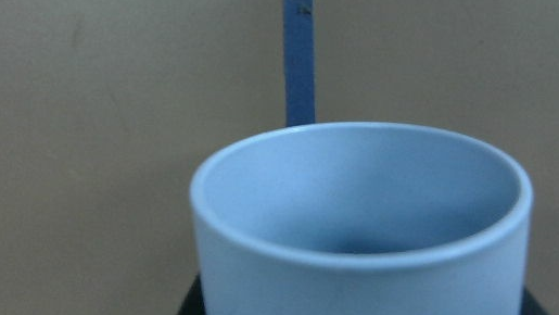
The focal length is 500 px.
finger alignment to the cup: 0 centimetres right, 1 centimetre up.
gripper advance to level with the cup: 1 centimetre.
